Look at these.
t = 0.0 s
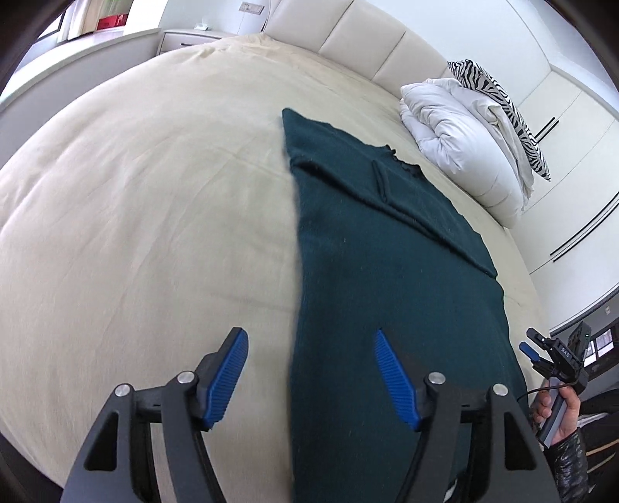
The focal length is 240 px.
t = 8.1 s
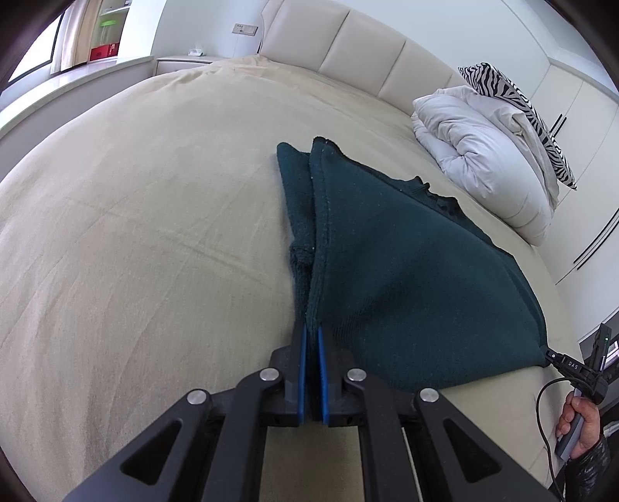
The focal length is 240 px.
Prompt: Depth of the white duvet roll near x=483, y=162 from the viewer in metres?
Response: 0.452

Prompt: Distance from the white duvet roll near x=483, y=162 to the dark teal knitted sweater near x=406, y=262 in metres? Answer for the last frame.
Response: 0.543

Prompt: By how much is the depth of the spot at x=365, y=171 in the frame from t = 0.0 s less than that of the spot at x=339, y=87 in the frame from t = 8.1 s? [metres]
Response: 0.762

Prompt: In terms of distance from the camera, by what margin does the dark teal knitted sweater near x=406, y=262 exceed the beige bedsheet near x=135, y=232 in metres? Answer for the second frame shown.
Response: 0.073

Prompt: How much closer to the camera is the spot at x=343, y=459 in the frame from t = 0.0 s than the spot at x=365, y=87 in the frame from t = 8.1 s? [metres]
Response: 1.132

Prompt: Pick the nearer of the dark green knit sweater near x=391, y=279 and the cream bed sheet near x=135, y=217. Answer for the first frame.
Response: cream bed sheet

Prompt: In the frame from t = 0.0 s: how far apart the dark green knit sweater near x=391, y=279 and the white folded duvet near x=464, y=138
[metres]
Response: 0.632

